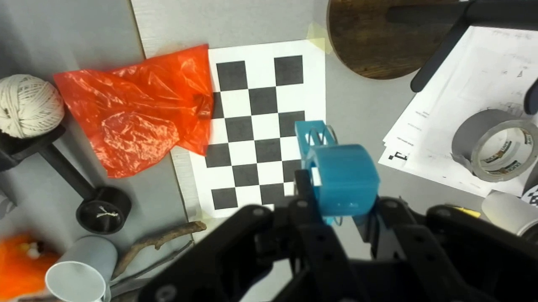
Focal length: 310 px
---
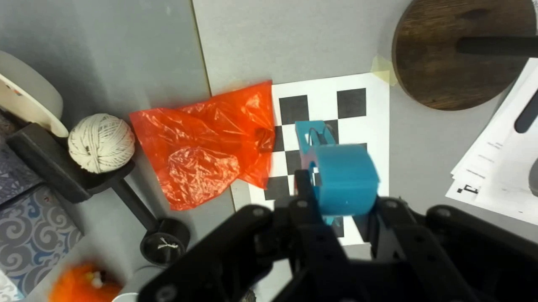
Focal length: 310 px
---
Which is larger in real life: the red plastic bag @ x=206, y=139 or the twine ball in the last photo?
the red plastic bag
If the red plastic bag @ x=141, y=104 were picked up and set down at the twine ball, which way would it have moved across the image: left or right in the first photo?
left
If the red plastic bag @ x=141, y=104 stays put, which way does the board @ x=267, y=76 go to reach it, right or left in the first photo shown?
left
